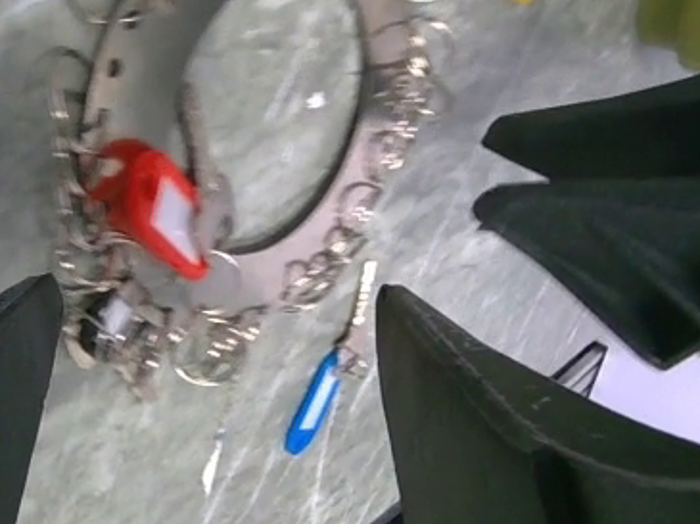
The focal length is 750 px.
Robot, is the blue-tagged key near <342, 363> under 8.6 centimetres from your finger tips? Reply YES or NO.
NO

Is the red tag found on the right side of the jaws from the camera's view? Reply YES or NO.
NO

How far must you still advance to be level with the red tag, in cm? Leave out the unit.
3.5

